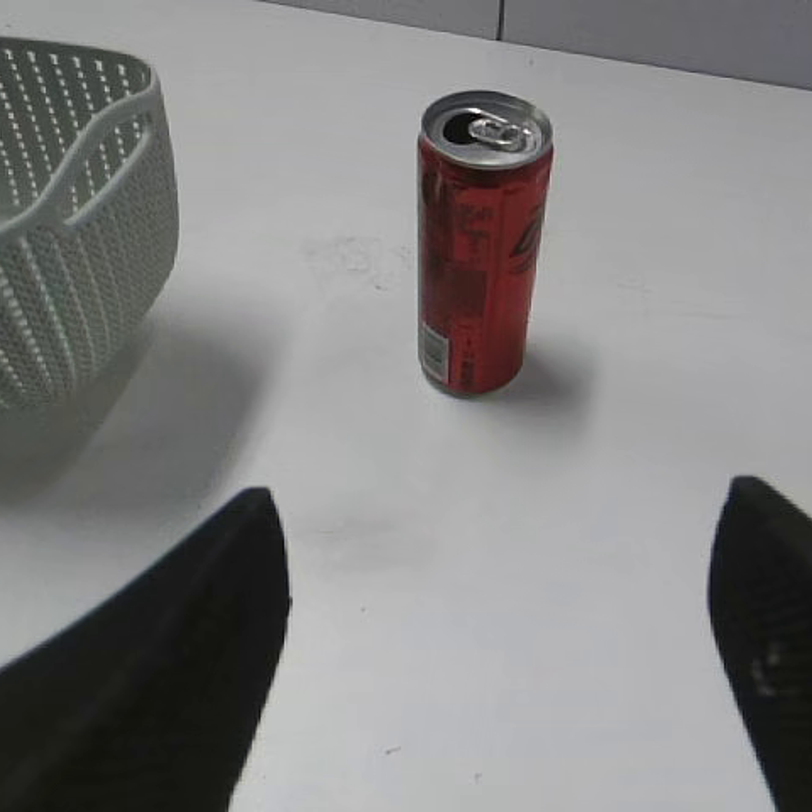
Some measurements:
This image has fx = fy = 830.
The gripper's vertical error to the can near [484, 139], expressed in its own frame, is 2.4 centimetres up.
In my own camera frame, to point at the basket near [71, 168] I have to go up.
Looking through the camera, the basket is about 28.8 centimetres away.
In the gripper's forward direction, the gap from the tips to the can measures 22.7 centimetres.
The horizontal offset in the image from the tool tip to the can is 0.3 centimetres left.
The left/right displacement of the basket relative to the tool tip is 14.5 centimetres left.
